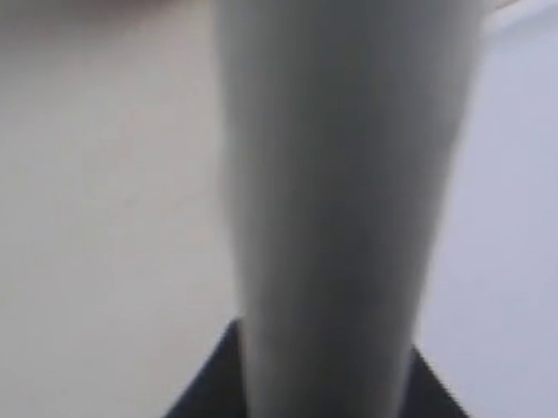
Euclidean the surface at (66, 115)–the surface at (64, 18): 4 cm
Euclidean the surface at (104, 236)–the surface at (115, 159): 3 cm
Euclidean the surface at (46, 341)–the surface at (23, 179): 6 cm
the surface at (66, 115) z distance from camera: 31 cm
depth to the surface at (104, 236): 31 cm
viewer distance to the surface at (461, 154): 31 cm
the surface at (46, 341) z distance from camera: 32 cm
